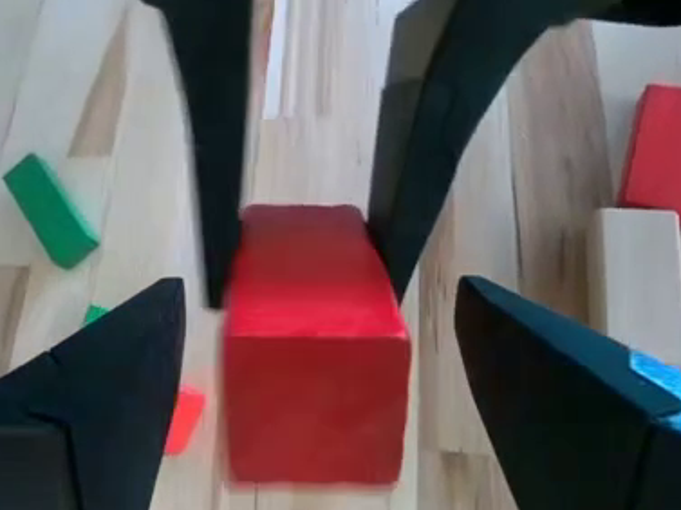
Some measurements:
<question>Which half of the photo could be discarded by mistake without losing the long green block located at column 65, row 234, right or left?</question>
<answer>right</answer>
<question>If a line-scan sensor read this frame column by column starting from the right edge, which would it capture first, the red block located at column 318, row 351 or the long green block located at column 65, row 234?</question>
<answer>the red block</answer>
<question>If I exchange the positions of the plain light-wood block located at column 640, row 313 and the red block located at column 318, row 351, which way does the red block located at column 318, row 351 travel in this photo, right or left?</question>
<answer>right</answer>
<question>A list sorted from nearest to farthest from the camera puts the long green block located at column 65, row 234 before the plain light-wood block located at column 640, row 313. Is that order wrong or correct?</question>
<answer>wrong</answer>
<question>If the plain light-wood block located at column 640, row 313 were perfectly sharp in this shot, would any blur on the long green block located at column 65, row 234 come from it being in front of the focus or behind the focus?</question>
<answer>behind the focus</answer>
